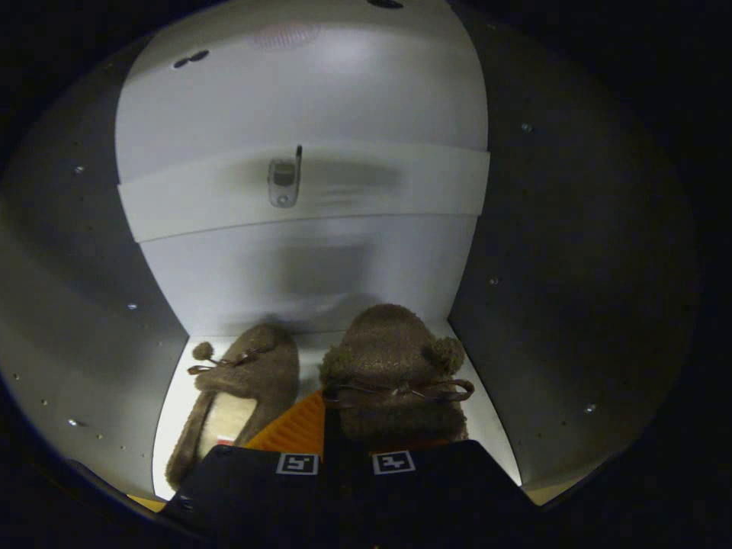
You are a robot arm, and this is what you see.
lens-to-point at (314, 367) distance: 251 mm.
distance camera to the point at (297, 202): 194 mm.
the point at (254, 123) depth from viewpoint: 146 mm.
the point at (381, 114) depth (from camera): 160 mm.
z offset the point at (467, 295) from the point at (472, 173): 63 mm.
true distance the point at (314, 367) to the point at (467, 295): 191 mm.
